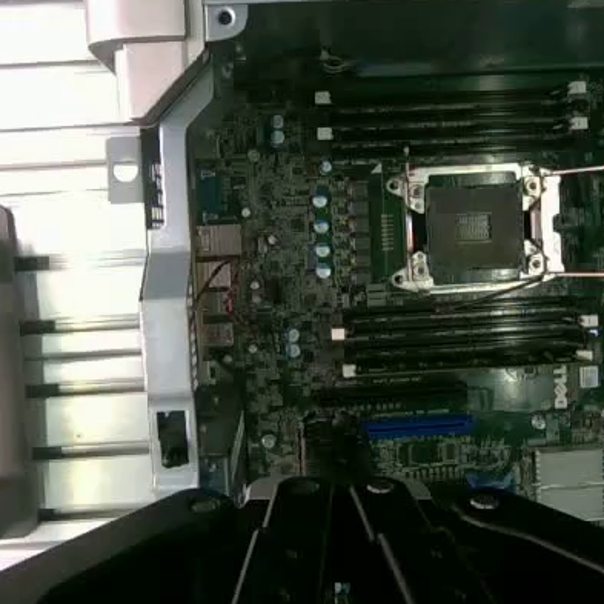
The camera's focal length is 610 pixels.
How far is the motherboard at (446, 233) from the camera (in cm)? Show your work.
Real size ≈ 24.3 cm
Endpoints: (445, 77), (449, 483)
Apparent size = √((449 − 445)² + (483 − 77)²) = 406 px
Distance from the camera = focal length × real size / apparent size = 610 × 24.3 / 406 = 36.5 cm
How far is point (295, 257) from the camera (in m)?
0.36
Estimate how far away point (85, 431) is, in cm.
37.8
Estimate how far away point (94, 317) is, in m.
0.38
